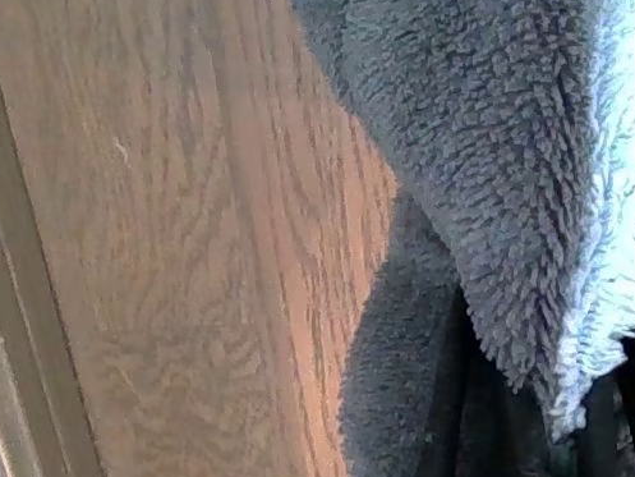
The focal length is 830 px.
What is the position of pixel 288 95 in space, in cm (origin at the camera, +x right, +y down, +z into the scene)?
(-1.3, -7.4, 45.5)

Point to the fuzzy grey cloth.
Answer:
[534,81]

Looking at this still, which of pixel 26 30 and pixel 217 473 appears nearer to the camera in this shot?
pixel 26 30

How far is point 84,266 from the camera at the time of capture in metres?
0.51

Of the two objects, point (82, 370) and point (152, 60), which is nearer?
point (152, 60)

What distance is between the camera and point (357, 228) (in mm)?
473

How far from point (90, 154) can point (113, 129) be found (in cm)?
2.0

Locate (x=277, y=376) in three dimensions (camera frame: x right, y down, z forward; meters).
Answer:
(-0.023, 0.085, 0.514)

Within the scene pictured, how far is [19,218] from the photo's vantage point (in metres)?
0.50

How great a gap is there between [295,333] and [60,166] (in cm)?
15.6

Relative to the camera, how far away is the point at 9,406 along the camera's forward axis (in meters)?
0.49

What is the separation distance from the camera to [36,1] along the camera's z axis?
1.518 feet

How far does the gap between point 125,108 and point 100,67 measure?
2.3cm

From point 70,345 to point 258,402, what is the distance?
116 mm

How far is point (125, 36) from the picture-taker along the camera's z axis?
46.0 cm

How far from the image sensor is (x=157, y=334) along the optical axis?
0.52m

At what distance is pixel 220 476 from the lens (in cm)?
54.7
